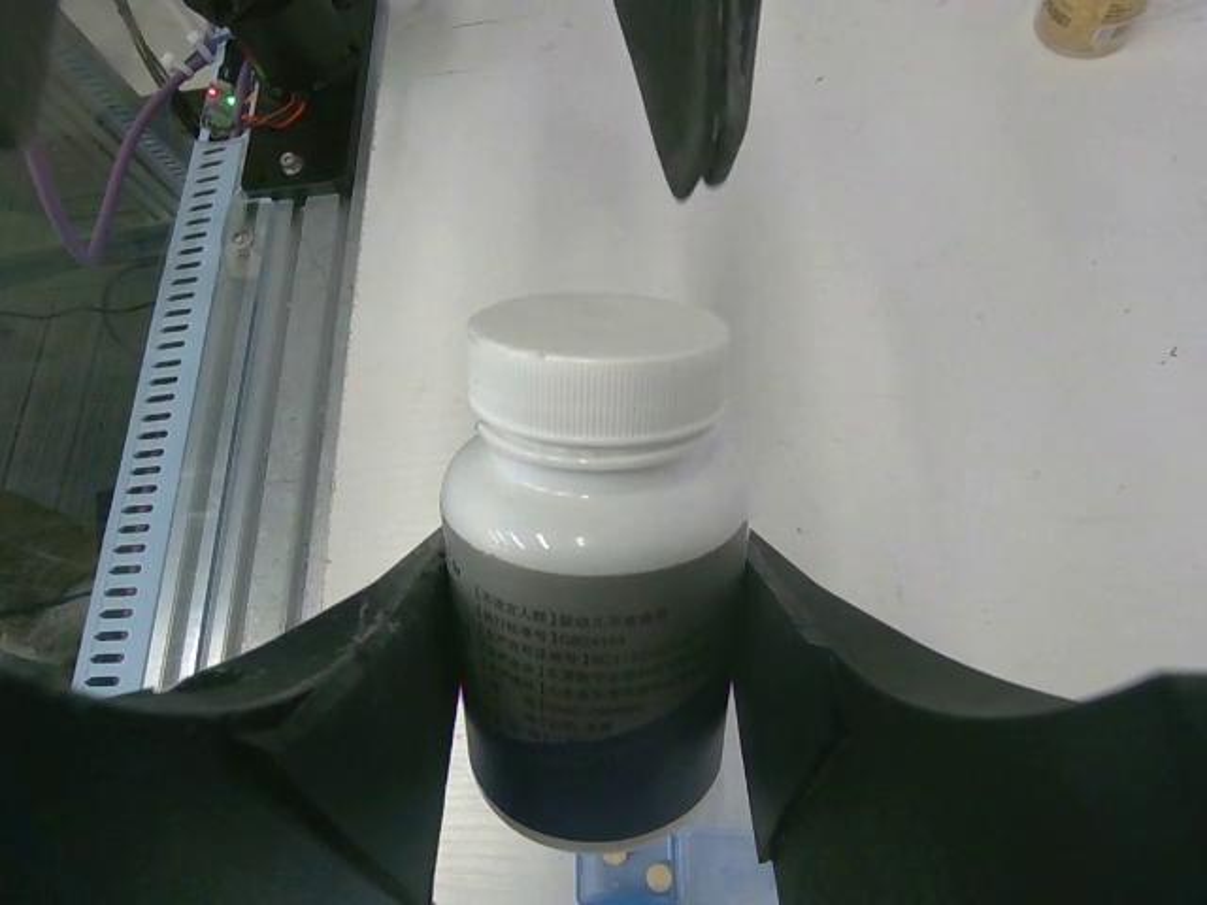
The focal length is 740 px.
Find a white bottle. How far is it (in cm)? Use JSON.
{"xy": [593, 500], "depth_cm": 10.1}
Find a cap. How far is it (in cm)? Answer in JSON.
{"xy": [568, 368], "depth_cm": 9.4}
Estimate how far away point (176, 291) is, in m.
0.43
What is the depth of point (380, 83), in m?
0.47
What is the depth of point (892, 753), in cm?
6.3
